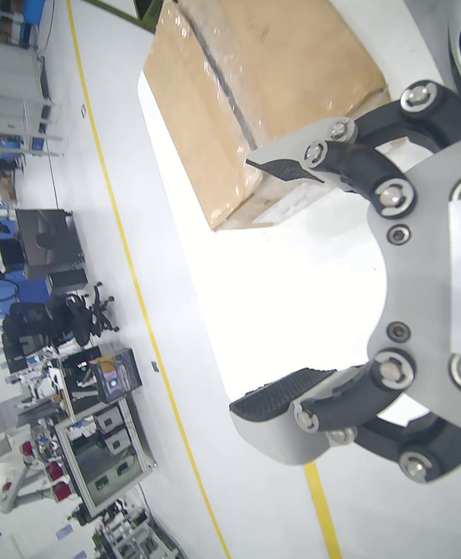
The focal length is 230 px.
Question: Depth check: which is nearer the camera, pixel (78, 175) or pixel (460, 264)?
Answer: pixel (460, 264)

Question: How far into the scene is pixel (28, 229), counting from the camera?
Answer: 2.92m

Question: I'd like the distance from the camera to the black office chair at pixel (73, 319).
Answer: 2.74m

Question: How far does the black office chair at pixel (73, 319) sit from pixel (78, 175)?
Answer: 1.85m

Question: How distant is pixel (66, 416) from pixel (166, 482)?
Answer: 1.47m

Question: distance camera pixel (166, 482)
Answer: 2.74m

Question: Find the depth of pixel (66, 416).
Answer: 2.50m

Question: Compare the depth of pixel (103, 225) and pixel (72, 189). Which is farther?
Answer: pixel (72, 189)

